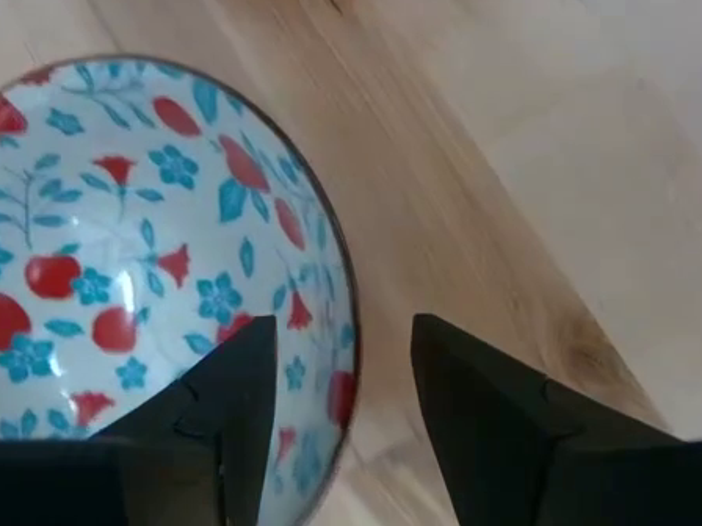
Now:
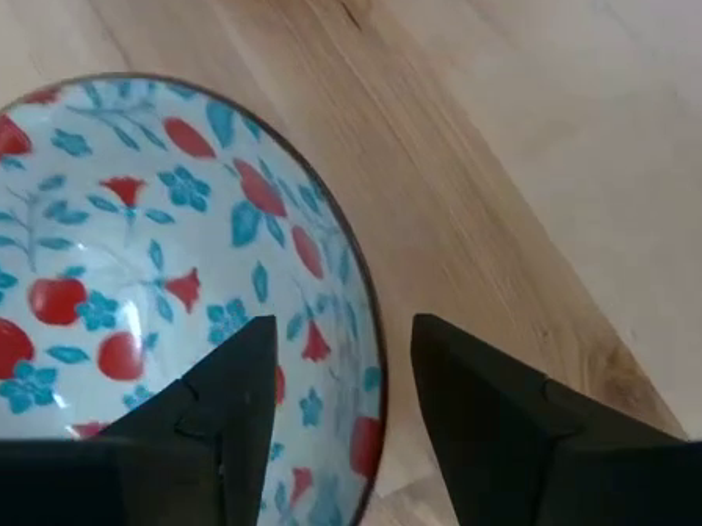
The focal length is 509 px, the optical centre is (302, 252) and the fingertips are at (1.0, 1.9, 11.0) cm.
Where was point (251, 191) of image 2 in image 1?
[236, 167]
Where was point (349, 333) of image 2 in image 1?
[328, 298]
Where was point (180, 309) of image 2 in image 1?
[171, 284]
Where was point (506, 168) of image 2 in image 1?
[479, 145]
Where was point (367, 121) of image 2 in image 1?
[347, 100]
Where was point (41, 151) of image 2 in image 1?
[36, 129]
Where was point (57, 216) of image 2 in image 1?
[51, 194]
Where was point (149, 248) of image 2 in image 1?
[141, 225]
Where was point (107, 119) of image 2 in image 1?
[98, 99]
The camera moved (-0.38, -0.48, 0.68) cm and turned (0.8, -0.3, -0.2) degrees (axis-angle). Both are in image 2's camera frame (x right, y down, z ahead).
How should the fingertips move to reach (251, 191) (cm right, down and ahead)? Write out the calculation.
In image 1: (236, 167)
Lens distortion: small
Corrected for the turn = (236, 167) rotated by (-0.8, 0.3, 0.2) degrees = (239, 174)
Shift in y = 174 - 191 = -17 px
Pixels from centre = 174 - 252 = -78 px
Depth = (focal length * move down - pixels from centre * move ahead) / shift = (509 * (-0.48) - (-78) * 0.68) / (-17) = (-244.32 - (-53.04)) / (-17) = -191.28 / (-17) = 11.3 cm
Right of the camera = (x - centre x) * depth / focal length = (251 - 302) * 11.3 / 509 = -1.1 cm
Down from the camera = (y - centre y) * depth / focal length = (191 - 252) * 11.3 / 509 = -1.4 cm
From the fingertips = (right, down, depth) - fingertips = (-1.1, -1.4, 11.3) - (1.0, 1.9, 11.0) = (-2.1, -3.3, 0.3) cm
Between the fingers? no
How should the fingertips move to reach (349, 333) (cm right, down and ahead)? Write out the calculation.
In image 1: (328, 298)
Lens distortion: small
Corrected for the turn = (328, 298) rotated by (-0.8, 0.3, 0.2) degrees = (331, 305)
Shift in y = 305 - 333 = -28 px
Pixels from centre = 305 - 252 = 53 px
Depth = (focal length * move down - pixels from centre * move ahead) / shift = (509 * (-0.48) - 53 * 0.68) / (-28) = (-244.32 - 36.04) / (-28) = -280.36 / (-28) = 10.0 cm
Right of the camera = (x - centre x) * depth / focal length = (349 - 302) * 10.0 / 509 = 0.9 cm
Down from the camera = (y - centre y) * depth / focal length = (333 - 252) * 10.0 / 509 = 1.6 cm
From the fingertips = (right, down, depth) - fingertips = (0.9, 1.6, 10.0) - (1.0, 1.9, 11.0) = (-0.1, -0.3, -1.0) cm
Between the fingers? yes
